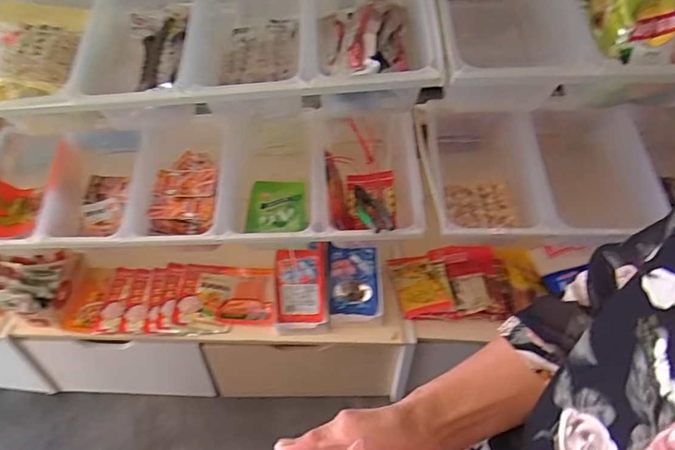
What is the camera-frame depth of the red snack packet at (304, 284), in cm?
107.5
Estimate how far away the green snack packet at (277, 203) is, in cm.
102.1
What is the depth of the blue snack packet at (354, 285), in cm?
109.5
